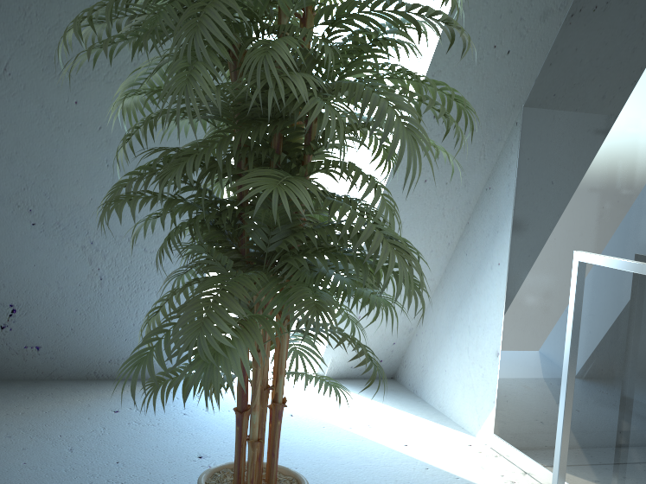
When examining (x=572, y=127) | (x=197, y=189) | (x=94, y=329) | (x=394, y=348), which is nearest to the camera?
(x=197, y=189)

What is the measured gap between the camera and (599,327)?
253cm

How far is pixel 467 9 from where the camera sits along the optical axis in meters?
2.68

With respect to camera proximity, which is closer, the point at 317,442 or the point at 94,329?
the point at 317,442

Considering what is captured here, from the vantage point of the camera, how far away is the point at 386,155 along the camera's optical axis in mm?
2107

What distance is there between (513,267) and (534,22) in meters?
0.92

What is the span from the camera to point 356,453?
2946 mm

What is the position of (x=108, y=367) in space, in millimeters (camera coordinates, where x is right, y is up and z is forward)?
(-1015, -595, 3591)

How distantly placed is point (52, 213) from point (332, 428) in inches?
56.3

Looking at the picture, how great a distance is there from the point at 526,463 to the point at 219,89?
202 centimetres

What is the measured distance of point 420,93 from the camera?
1.93m

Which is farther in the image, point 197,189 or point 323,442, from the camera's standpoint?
point 323,442

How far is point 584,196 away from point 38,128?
1896 mm

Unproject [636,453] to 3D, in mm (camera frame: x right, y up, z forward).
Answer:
(936, -631, 2350)

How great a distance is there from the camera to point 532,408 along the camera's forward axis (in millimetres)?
2876

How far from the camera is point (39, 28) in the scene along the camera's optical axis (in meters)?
2.40

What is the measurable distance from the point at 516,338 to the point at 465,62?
1063 mm

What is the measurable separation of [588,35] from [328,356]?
197 cm

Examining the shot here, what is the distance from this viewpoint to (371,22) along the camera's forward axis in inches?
71.6

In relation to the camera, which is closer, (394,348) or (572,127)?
(572,127)

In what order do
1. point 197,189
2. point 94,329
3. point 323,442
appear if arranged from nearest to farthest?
1. point 197,189
2. point 323,442
3. point 94,329

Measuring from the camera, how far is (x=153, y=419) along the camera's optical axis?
10.3 feet

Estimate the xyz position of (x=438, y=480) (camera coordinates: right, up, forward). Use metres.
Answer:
(0.40, -0.84, 2.74)
